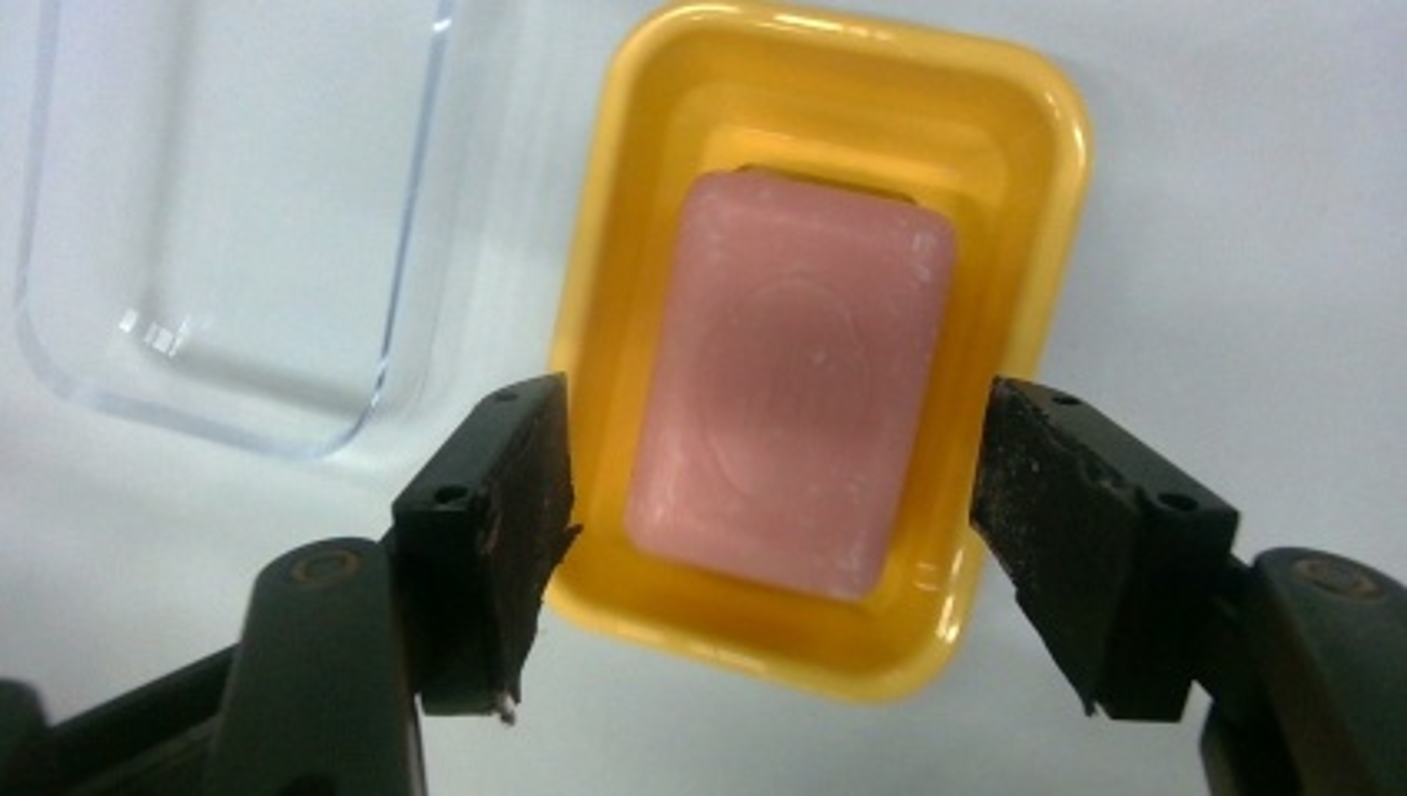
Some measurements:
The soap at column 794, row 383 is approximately 5.0 centimetres in width.
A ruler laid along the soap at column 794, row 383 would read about 7.6 centimetres.
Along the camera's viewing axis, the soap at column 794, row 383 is 13.5 centimetres out.
